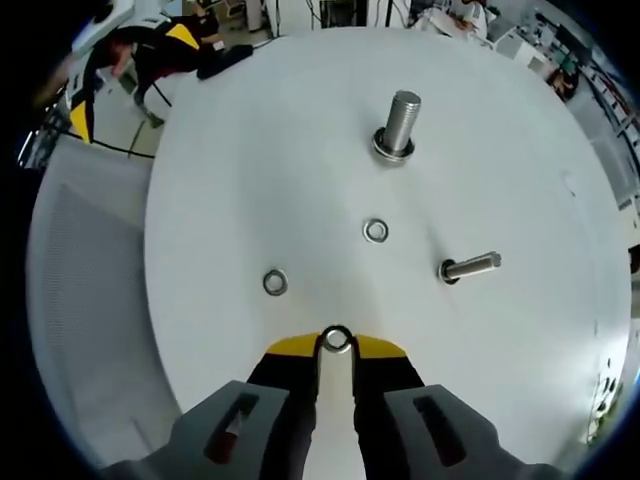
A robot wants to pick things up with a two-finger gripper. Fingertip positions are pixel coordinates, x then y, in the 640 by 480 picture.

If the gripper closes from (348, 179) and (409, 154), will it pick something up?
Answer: No

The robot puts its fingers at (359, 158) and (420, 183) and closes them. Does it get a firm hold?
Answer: No

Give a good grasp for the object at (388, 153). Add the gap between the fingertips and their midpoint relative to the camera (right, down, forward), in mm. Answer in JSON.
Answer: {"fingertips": [[372, 134], [420, 119]], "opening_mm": 48, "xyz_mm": [53, -88, 134]}

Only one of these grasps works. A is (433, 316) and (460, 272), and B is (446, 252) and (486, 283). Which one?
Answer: B

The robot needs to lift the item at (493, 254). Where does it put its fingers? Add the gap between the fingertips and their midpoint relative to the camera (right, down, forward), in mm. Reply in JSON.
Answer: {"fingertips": [[467, 248], [469, 286]], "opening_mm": 25, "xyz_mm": [92, 15, 116]}

